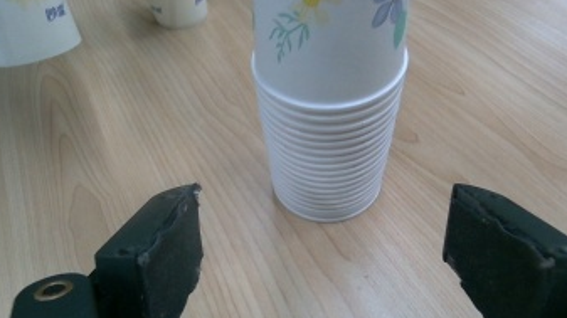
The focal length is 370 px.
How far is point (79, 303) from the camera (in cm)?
6.2
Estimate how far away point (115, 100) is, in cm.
30.7
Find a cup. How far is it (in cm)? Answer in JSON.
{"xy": [182, 15], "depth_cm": 35.0}
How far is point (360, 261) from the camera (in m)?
0.212
